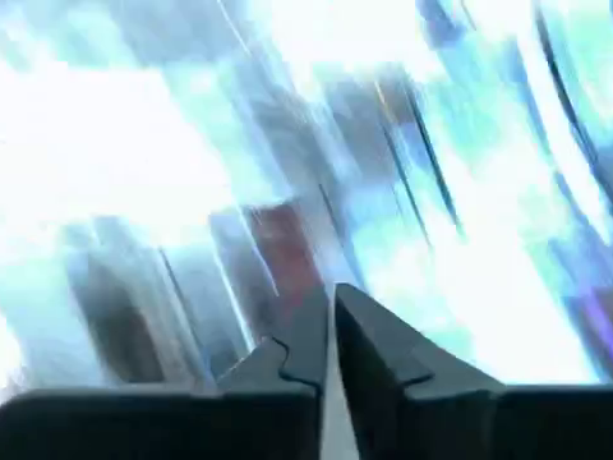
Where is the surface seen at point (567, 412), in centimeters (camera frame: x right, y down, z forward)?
(2.2, 1.6, 3.6)

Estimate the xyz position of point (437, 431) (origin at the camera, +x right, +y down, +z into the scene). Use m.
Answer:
(0.015, 0.024, 0.048)

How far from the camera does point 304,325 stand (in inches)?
3.10

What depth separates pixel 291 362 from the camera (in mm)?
64

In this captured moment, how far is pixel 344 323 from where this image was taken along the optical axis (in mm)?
89

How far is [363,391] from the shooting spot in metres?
0.077

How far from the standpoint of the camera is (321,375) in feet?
0.203

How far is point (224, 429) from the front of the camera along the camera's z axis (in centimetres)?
3.5

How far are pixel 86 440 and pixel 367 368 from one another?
0.050 m

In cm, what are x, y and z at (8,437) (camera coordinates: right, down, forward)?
(-2.6, 1.8, 3.5)

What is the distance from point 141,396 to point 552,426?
3.5 centimetres

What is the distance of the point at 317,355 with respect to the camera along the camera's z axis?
67 millimetres

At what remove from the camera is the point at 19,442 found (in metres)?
0.035

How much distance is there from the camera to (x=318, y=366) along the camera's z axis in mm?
64
